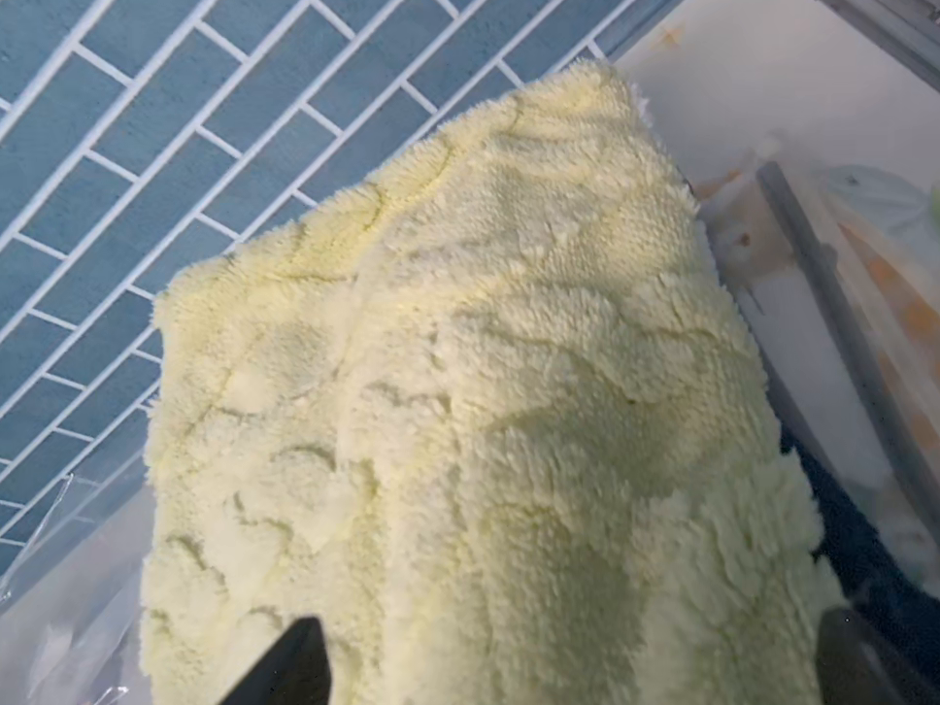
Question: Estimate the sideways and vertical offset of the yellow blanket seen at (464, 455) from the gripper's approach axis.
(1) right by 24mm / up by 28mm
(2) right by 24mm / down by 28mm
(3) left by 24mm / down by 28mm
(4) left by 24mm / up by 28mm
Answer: (3) left by 24mm / down by 28mm

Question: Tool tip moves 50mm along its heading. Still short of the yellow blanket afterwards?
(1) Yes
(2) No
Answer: (1) Yes

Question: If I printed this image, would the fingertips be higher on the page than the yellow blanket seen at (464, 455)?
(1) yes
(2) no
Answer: (2) no

